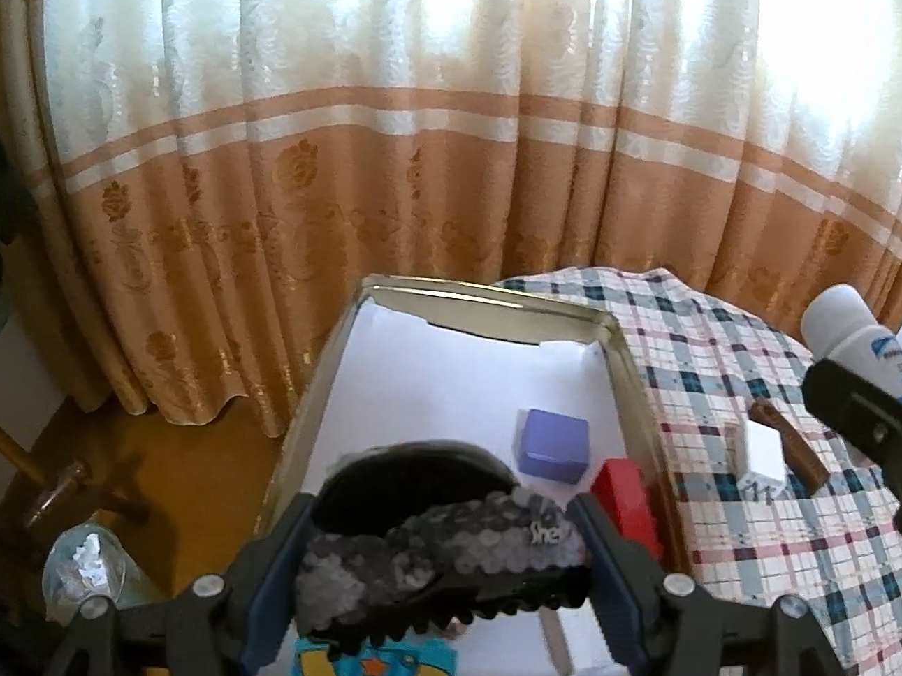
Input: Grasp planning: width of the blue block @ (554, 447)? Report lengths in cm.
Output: My estimate is 4.2 cm.
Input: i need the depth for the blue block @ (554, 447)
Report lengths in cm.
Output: Its depth is about 24.0 cm.
